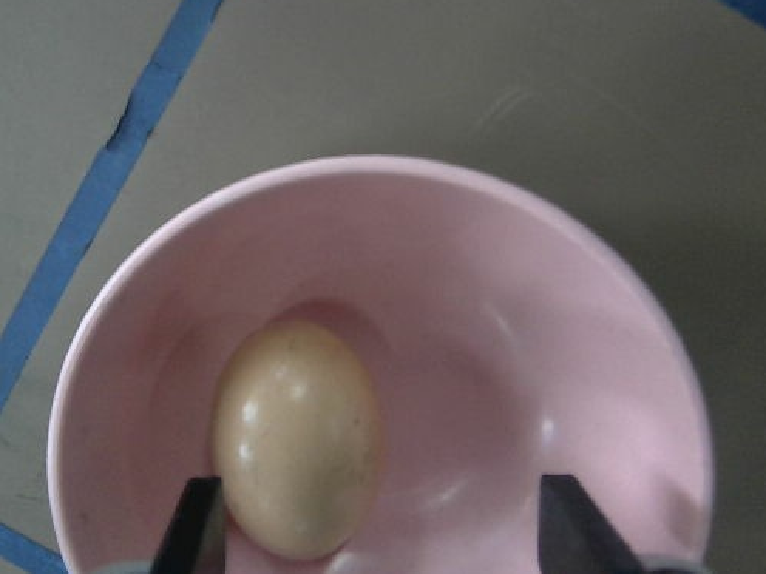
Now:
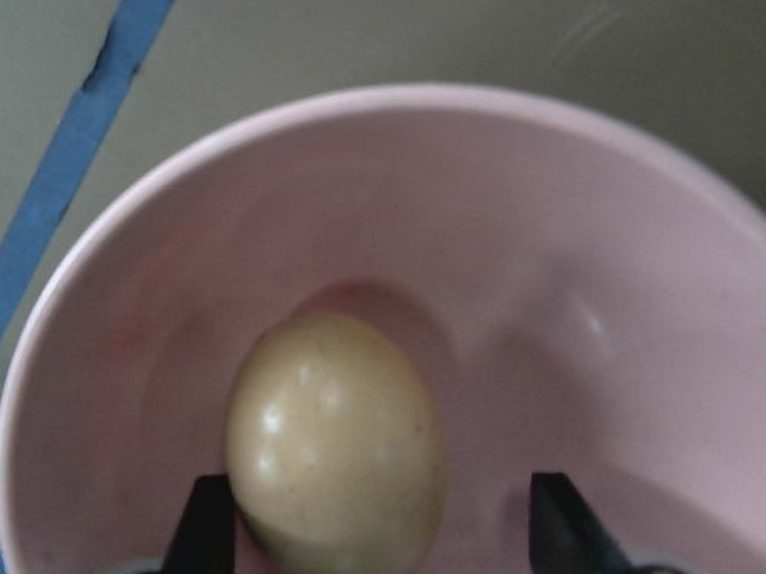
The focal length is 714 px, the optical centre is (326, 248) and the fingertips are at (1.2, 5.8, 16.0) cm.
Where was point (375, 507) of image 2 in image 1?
[326, 483]
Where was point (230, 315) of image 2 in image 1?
[220, 327]
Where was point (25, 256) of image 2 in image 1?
[54, 284]
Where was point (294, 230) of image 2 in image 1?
[273, 260]
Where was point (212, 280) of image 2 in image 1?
[208, 299]
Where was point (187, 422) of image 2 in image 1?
[186, 413]
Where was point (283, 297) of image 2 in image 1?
[263, 311]
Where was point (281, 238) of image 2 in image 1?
[264, 266]
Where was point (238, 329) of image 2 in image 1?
[226, 337]
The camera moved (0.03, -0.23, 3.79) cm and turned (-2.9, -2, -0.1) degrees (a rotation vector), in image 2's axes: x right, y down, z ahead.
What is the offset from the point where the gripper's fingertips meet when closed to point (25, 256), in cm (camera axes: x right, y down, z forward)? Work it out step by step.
Same point in image 1: (54, 284)
Lens distortion: small
With the camera's turn undone = (54, 284) rotated by (2.9, 2, 0.1) degrees = (82, 247)
Shift in x = 82 - 25 = 57 px
Pixels from centre = 82 - 326 = -244 px
Depth = (focal length · move right - pixels from centre · move ahead) / shift = (714 · 0.03 - (-244) · 3.79) / 57 = (21.42 - (-924.76)) / 57 = 946.18 / 57 = 16.6 cm
Right of the camera = (x - centre x) · depth / focal length = (25 - 326) · 16.6 / 714 = -7.0 cm
Down from the camera = (y - centre y) · depth / focal length = (256 - 248) · 16.6 / 714 = 0.2 cm
From the fingertips = (right, down, depth) - fingertips = (-7.0, 0.2, 16.6) - (1.2, 5.8, 16.0) = (-8.2, -5.6, 0.6) cm
Would closing now pinch that exact spot? no
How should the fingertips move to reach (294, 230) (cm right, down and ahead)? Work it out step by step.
Same point in image 1: (273, 260)
Lens distortion: small
With the camera's turn undone = (273, 260) rotated by (2.9, 2, 0.1) degrees = (298, 224)
Shift in y = 224 - 230 = -6 px, too small to triangulate
Depth ≈ 14.1 cm
Right of the camera = (x - centre x) · depth / focal length = (294 - 326) · 14.1 / 714 = -0.6 cm
Down from the camera = (y - centre y) · depth / focal length = (230 - 248) · 14.1 / 714 = -0.4 cm
From the fingertips = (right, down, depth) - fingertips = (-0.6, -0.4, 14.1) - (1.2, 5.8, 16.0) = (-1.8, -6.2, -1.9) cm
Would closing now pinch that exact spot? no
